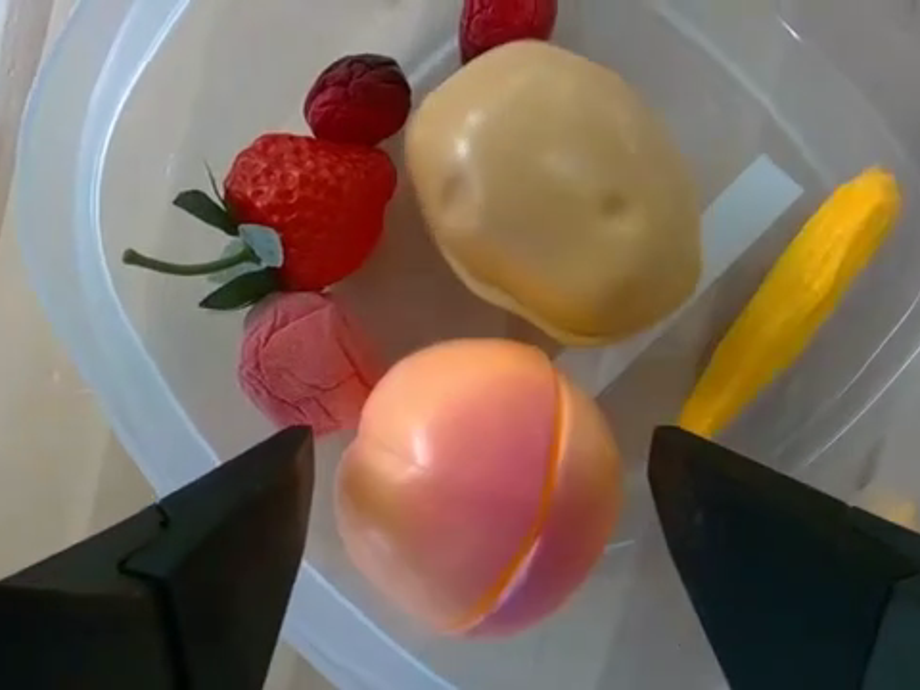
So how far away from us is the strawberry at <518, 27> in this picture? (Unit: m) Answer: Roughly 0.118m from the viewpoint.
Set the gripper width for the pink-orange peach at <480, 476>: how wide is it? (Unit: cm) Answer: That'd be about 4.5cm.
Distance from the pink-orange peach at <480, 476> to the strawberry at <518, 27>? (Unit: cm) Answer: About 8.4cm.
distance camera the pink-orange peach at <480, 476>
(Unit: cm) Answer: Roughly 9.3cm from the viewpoint.
